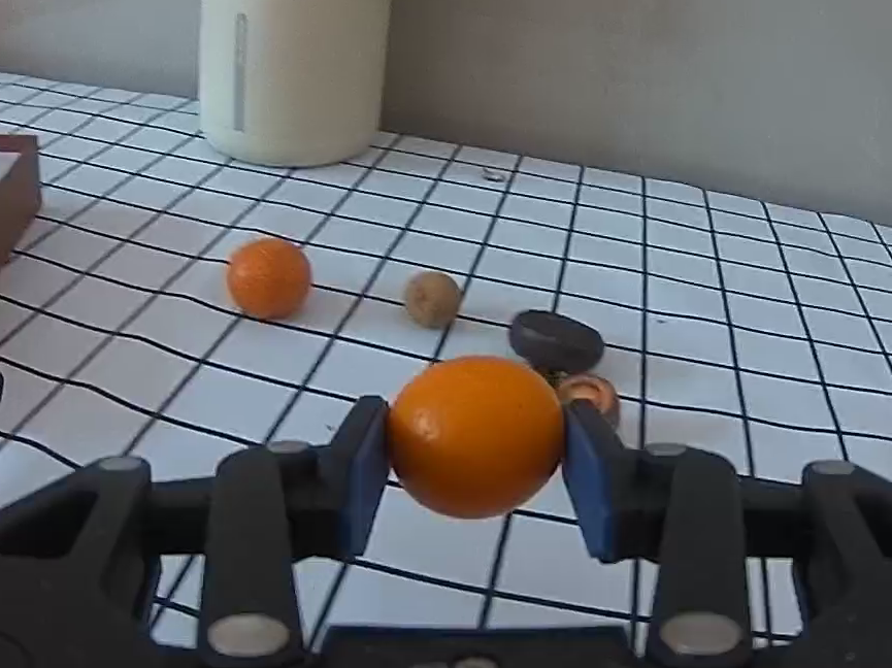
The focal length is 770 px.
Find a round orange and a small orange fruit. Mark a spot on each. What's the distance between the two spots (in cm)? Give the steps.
Round orange: at (475, 434), depth ~ 13.2 cm
Small orange fruit: at (269, 275), depth ~ 34.5 cm
Offset in the image plane ~ 9.8 cm
Depth offset = 34.5 - 13.2 = 21.3 cm
Total distance = sqrt(offset in the image plane**2 + depth offset**2) = sqrt(9.8**2 + 21.3**2) = 23.4 cm
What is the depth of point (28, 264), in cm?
36.9
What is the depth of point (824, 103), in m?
0.559
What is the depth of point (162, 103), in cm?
61.3
